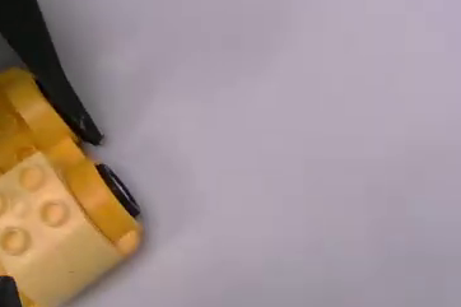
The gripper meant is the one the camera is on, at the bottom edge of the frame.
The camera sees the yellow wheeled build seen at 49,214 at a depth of 0.177 meters.
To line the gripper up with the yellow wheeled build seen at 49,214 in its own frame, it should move 0.077 meters to the left and 0.035 meters down.
